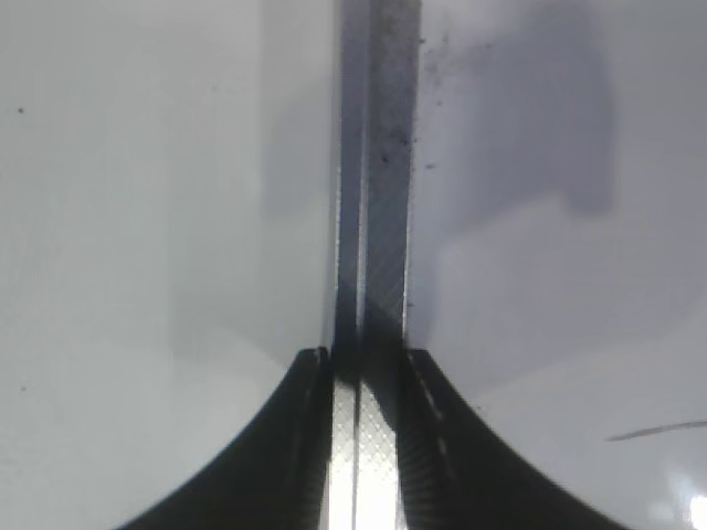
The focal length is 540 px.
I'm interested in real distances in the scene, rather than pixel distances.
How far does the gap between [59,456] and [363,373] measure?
74 millimetres

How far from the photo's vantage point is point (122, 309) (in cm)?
12.3

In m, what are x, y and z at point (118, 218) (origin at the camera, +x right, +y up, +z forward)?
(-0.051, 0.006, 0.120)

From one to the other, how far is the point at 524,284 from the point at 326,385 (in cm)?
5.0

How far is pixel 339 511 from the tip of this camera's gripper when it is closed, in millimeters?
34

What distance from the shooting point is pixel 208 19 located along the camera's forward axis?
0.370 feet

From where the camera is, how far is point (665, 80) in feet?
0.385

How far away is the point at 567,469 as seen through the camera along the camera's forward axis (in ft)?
0.432

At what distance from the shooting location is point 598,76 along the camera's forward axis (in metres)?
0.116

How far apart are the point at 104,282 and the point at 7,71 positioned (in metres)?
0.048

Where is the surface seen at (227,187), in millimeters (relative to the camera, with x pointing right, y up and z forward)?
(-28, 13, 119)

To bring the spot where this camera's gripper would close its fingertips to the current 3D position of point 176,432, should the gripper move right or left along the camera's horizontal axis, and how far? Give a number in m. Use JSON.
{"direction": "left", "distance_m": 0.044}

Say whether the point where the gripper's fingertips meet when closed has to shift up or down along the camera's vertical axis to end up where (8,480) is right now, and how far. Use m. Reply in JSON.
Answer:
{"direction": "down", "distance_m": 0.023}

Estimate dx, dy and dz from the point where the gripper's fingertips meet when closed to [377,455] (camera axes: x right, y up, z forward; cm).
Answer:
(0.3, -1.7, 0.8)

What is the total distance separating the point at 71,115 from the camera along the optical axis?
0.378 ft

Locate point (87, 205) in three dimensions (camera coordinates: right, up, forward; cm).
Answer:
(-5.8, 0.9, 11.9)

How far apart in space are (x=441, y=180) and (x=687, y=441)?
0.293ft

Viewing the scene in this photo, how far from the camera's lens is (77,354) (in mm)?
124

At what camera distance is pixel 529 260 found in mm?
122

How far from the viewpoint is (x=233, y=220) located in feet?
0.394

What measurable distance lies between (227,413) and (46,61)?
8.6 centimetres
